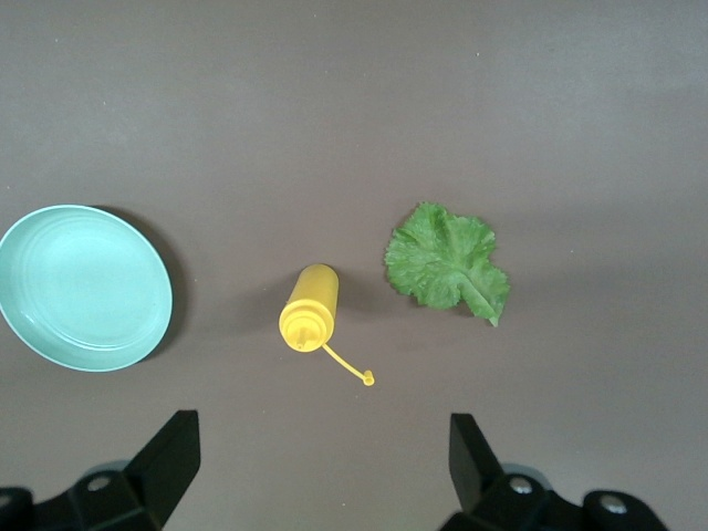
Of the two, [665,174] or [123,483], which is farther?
[665,174]

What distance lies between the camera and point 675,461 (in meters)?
0.57

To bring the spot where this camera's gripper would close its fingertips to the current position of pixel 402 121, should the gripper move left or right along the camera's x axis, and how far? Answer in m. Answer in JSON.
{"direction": "right", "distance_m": 0.059}

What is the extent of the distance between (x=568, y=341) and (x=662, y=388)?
5.81 inches

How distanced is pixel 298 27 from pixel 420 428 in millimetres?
492

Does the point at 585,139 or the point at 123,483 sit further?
the point at 585,139

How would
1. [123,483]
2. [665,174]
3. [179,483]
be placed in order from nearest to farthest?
[123,483], [179,483], [665,174]

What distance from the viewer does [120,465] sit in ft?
1.85

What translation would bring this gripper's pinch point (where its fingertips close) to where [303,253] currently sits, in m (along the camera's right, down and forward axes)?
(-0.050, -0.075, 0.330)

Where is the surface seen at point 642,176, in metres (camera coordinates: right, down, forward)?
(0.319, -0.102, 0.474)

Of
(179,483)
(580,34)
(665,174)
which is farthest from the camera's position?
(665,174)

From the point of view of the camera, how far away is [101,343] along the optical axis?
1.676ft

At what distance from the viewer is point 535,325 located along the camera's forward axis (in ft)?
1.71

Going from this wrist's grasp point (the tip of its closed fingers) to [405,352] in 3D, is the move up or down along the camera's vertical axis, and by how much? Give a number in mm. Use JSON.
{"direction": "down", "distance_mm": 45}

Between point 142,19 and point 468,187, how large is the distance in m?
0.38

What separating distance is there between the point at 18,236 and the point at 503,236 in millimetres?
542

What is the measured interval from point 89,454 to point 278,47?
22.09 inches

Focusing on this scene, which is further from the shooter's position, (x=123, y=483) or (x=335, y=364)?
(x=335, y=364)

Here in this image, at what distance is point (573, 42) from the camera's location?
0.44 metres

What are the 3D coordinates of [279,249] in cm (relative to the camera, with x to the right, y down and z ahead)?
(-8.9, -2.0, 49.2)

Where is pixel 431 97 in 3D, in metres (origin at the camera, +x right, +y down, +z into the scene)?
(0.080, -0.179, 0.451)

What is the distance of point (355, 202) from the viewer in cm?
48.0

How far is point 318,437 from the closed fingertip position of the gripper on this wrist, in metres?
0.43

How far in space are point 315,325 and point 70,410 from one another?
40.7cm

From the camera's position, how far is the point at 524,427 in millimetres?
557

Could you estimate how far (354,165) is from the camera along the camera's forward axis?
46.9 cm

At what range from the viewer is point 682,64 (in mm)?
444
